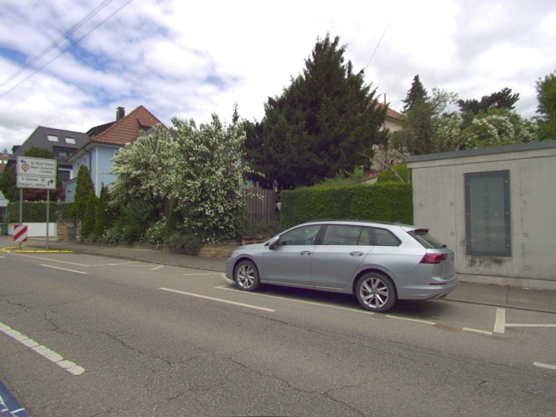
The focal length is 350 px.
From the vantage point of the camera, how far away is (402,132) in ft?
69.9

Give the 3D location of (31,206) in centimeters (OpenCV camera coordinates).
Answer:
(-1856, -15, 2542)

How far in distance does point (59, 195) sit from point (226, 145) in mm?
24189

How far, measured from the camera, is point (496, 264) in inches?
308

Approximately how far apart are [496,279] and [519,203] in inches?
65.2

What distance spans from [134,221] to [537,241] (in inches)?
557

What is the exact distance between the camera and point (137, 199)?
1712 centimetres

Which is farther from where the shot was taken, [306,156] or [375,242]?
[306,156]

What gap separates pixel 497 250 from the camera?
7.93 meters

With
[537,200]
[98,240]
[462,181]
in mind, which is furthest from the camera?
[98,240]

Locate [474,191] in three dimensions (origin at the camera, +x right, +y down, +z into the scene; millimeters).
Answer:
(4508, -387, 8146)

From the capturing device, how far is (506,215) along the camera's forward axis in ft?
25.6

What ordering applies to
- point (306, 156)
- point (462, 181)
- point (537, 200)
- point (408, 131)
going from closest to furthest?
1. point (537, 200)
2. point (462, 181)
3. point (306, 156)
4. point (408, 131)

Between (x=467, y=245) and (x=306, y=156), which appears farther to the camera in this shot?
(x=306, y=156)

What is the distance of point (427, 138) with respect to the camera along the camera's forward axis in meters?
17.8

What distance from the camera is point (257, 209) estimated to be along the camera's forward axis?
596 inches

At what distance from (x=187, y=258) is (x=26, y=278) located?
5.41 metres

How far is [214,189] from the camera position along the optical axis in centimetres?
1204

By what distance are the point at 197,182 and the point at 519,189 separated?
9.24 m

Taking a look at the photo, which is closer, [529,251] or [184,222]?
[529,251]

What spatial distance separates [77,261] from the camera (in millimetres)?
12222

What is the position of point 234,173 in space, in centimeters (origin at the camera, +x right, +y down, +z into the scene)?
(-170, -132, 1348)

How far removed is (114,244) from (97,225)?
1931mm
